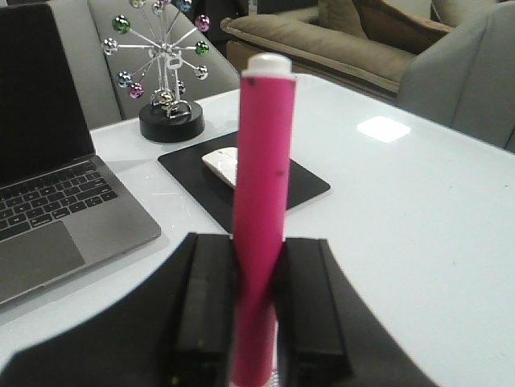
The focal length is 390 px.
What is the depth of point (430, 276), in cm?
40.5
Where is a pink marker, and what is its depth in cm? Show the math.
Position in the image: (267, 94)
Edges: (233, 218), (283, 222)
Apparent span = √((283 − 233)² + (222 − 218)²) = 50 px
Physical span ≈ 1.3 cm
Depth = focal length × physical span / apparent span = 390 × 1.3 / 50 = 10.1 cm
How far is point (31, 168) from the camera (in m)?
0.529
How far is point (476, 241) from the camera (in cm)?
44.7
